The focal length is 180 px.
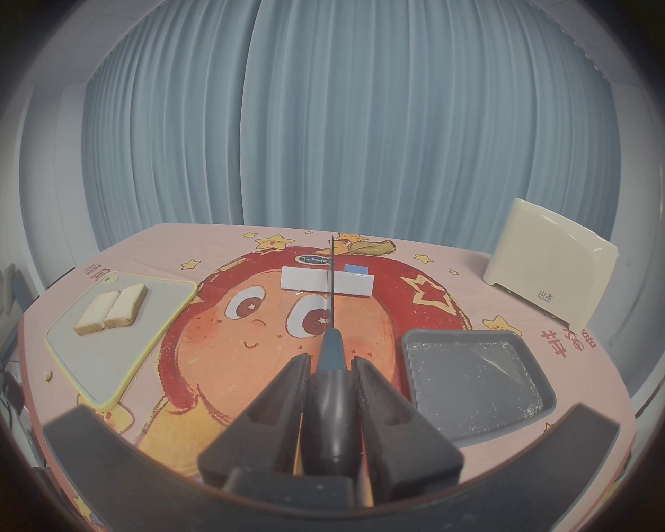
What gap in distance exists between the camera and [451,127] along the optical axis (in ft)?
1.983

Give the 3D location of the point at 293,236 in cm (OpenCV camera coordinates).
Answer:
(-8.6, -6.8, 39.7)

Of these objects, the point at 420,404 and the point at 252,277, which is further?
the point at 252,277

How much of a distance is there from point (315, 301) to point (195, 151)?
4.118 feet

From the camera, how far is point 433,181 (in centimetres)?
75.6

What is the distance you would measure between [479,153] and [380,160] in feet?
1.702

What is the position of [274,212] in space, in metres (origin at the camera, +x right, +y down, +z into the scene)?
(-0.314, -0.293, 0.937)

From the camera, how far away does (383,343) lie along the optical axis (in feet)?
0.528

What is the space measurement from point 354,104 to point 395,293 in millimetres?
880

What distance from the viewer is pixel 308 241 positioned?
1.233 ft

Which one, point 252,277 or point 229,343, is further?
point 252,277

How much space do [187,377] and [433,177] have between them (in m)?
1.026

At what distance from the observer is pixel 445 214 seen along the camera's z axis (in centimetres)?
83.6

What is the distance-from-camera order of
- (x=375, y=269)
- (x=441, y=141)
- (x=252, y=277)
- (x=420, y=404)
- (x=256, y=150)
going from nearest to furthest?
(x=420, y=404) < (x=252, y=277) < (x=375, y=269) < (x=441, y=141) < (x=256, y=150)

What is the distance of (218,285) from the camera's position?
22.2 centimetres

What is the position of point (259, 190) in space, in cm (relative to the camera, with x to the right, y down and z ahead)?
(-38.9, -40.8, 88.6)

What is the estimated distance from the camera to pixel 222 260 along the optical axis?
11.06 inches

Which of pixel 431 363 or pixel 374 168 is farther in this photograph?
pixel 374 168

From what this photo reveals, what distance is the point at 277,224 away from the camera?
96.0cm

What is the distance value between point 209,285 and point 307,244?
0.201 m

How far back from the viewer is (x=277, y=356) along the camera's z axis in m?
0.142

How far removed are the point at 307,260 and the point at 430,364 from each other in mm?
230

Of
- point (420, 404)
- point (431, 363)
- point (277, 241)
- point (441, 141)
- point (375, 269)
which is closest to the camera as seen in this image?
point (420, 404)
